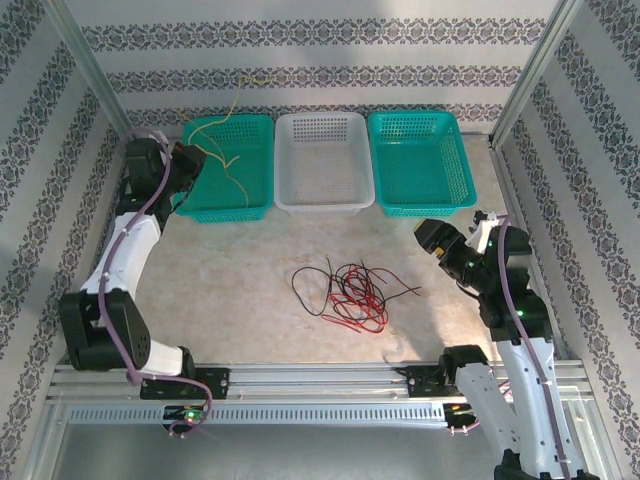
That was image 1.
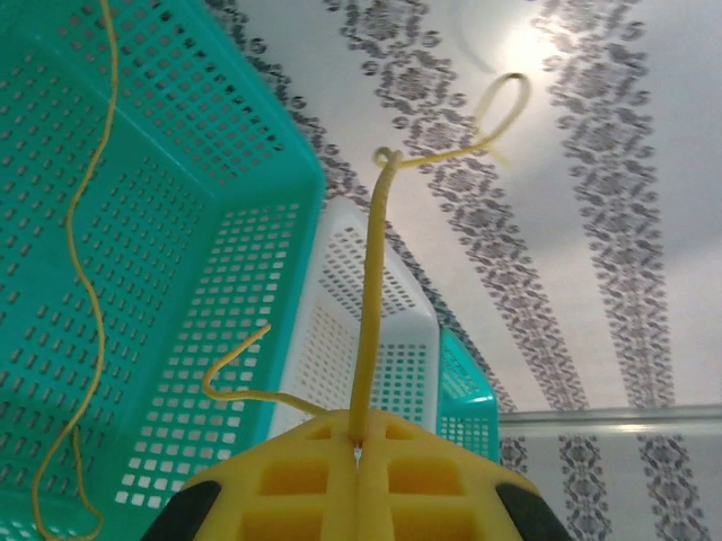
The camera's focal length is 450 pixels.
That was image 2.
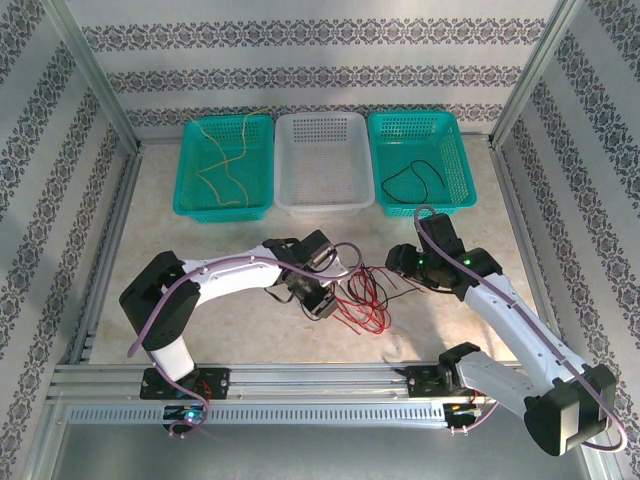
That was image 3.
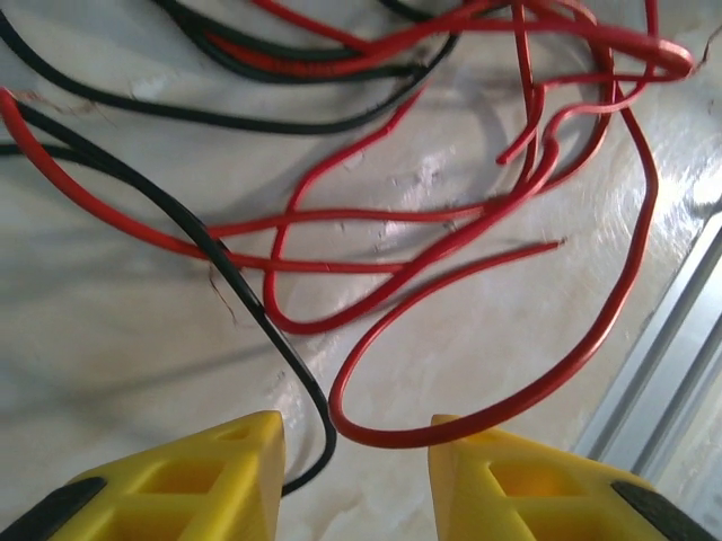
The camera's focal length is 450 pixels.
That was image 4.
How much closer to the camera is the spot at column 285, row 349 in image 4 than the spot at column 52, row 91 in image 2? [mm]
185 mm
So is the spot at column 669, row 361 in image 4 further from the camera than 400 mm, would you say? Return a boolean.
False
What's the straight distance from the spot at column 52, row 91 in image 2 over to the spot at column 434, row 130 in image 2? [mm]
309 mm
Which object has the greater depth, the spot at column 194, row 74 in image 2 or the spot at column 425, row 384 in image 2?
The spot at column 425, row 384 in image 2
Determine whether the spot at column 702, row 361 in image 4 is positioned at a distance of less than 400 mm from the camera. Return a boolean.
True
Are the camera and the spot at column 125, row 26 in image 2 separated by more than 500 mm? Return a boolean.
False
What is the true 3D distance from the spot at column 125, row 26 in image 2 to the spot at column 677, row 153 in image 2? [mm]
469 mm
